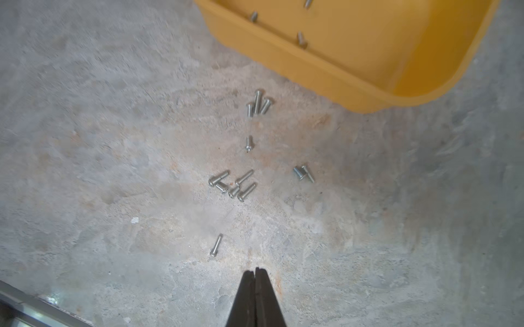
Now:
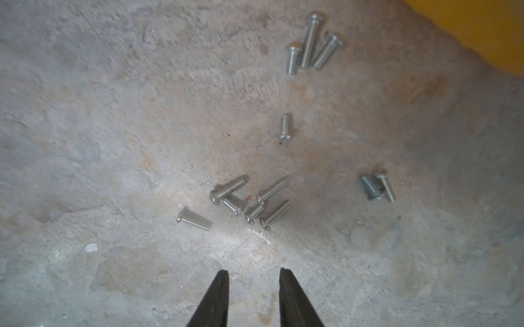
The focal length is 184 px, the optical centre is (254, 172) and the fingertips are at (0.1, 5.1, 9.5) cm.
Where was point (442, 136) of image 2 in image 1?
[334, 144]
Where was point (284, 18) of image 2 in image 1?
[245, 92]
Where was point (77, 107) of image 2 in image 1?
[139, 137]
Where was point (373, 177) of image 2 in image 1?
[300, 168]
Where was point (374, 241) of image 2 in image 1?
[309, 209]
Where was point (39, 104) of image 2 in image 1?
[119, 136]
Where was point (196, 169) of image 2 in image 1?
[201, 168]
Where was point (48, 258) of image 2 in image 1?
[107, 228]
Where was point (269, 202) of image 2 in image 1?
[242, 185]
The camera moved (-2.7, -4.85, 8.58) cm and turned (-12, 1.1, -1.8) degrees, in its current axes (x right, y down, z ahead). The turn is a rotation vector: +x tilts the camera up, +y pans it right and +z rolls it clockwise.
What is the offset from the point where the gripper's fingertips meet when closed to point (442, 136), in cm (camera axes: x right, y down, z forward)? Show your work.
In image 1: (334, 144)
Lens distortion: small
Corrected for the turn = (334, 144) rotated by (12, -1.1, 1.8) degrees = (336, 106)
Disparity in x = 336 - 442 = -106 px
Pixels from centre = 336 - 254 = 82 px
Depth = (focal length · move right - pixels from centre · move ahead) / disparity = (184 · (-2.7) - 82 · 8.58) / (-106) = (-496.8 - 703.56) / (-106) = -1200.36 / (-106) = 11.3 cm
Right of the camera = (x - centre x) · depth / focal length = (442 - 254) · 11.3 / 184 = 11.5 cm
Down from the camera = (y - centre y) · depth / focal length = (136 - 172) · 11.3 / 184 = -2.2 cm
From the fingertips = (right, down, depth) - fingertips = (11.5, -2.2, 11.3) - (0.1, 5.1, 9.5) = (11.4, -7.3, 1.8) cm
If I closed now, would that point be between the fingertips? no
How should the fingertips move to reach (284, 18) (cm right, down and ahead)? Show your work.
In image 1: (245, 92)
Lens distortion: small
Corrected for the turn = (245, 92) rotated by (12, -1.1, 1.8) degrees = (244, 40)
Disparity in x = 244 - 284 = -40 px
Pixels from centre = 244 - 254 = -10 px
Depth = (focal length · move right - pixels from centre · move ahead) / disparity = (184 · (-2.7) - (-10) · 8.58) / (-40) = (-496.8 - (-85.8)) / (-40) = -411 / (-40) = 10.3 cm
Right of the camera ≈ 1.7 cm
Down from the camera ≈ -8.1 cm
From the fingertips = (right, down, depth) - fingertips = (1.7, -8.1, 10.3) - (0.1, 5.1, 9.5) = (1.6, -13.2, 0.8) cm
If I closed now, would that point be between the fingertips? no
